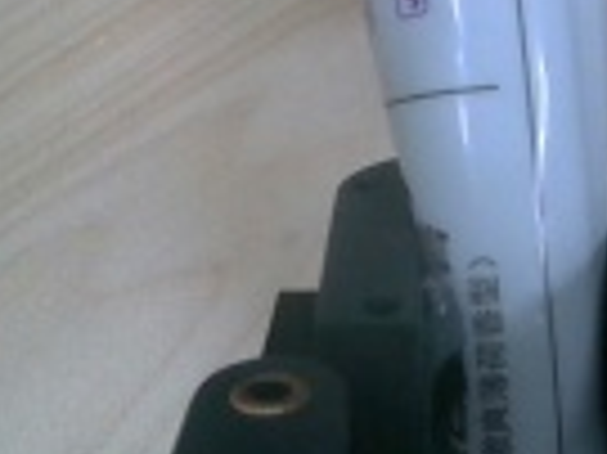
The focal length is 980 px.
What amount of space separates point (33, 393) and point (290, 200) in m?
0.058

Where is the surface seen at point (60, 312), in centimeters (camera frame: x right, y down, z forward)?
(-4.2, 1.5, 18.0)

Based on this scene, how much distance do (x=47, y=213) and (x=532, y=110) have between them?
13.2 cm

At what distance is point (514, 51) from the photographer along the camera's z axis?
0.231 ft

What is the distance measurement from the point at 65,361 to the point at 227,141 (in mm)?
52

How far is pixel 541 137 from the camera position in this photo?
71 millimetres

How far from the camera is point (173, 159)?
0.193 metres

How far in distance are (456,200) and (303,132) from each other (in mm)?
127

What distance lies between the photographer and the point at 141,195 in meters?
0.190

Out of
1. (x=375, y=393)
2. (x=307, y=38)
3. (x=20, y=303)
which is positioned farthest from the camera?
(x=307, y=38)

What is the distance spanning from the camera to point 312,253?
0.189m

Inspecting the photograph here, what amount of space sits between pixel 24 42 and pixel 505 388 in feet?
0.493

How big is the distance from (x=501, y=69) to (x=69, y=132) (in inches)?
5.34

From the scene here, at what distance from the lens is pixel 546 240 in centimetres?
7.2

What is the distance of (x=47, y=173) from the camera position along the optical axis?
18.9cm

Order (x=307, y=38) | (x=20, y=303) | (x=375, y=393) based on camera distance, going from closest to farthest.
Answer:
(x=375, y=393)
(x=20, y=303)
(x=307, y=38)

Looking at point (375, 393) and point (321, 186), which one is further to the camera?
point (321, 186)

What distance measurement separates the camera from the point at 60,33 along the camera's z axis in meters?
0.200

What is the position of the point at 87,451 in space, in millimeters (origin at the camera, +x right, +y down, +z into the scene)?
(-36, 38, 172)

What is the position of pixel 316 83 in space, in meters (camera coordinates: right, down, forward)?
(0.003, -0.030, 0.203)

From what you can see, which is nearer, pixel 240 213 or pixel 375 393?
pixel 375 393

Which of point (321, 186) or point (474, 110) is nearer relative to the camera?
point (474, 110)

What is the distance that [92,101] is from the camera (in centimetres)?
19.6
